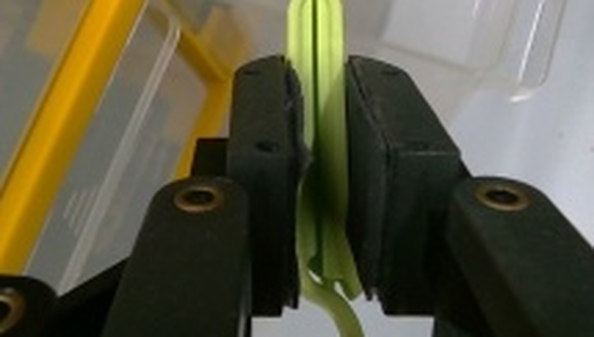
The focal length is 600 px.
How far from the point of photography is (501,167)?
0.33 meters

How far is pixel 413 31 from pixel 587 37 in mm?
96

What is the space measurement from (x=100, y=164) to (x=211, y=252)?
0.10 meters

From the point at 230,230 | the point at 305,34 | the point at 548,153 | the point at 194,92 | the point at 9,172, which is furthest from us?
the point at 548,153

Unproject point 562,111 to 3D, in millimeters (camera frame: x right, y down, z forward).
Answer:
(145, -32, 332)

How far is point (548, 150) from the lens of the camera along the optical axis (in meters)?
0.33

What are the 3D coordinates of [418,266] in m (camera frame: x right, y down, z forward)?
(0.017, 0.013, 0.085)

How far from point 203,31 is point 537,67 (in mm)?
97

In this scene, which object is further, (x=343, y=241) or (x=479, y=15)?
(x=479, y=15)

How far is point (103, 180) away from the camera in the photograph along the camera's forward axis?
0.16m

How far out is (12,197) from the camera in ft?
0.45

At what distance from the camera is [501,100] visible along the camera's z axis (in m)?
0.34

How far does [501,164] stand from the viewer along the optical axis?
332mm

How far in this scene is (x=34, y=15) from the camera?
0.13 metres

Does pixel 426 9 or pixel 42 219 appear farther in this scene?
pixel 426 9

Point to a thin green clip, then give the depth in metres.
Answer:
[319, 70], 0.099 metres

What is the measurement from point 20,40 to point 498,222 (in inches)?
4.17

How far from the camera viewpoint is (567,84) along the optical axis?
0.34 m
